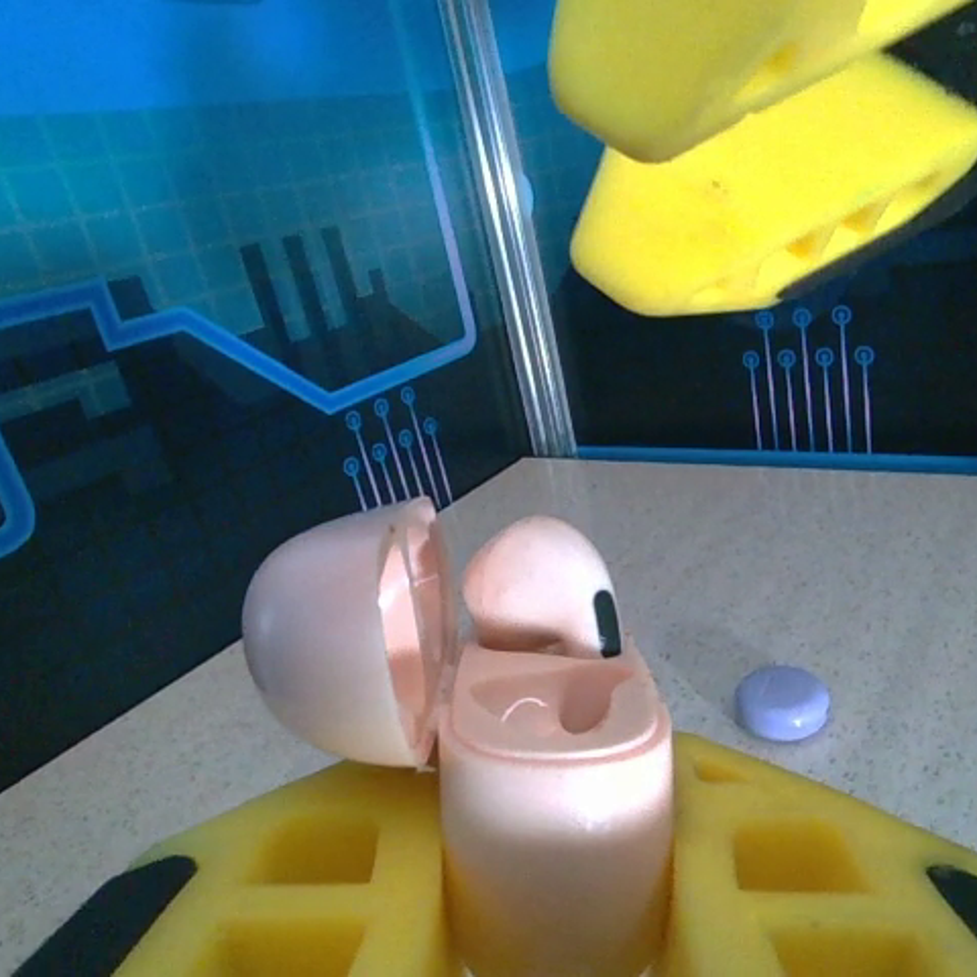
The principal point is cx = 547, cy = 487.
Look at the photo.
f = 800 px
From the gripper camera's point of view, where exactly is the lilac disc? Please answer with x, y, z in mm using the axes x right, y down, z forward.

(124, 112, 409)

How is the pale pink earbud positioned relative to the camera? Give its x, y, z in mm, where the axes are x right, y down, z forward.

(-1, 11, 84)

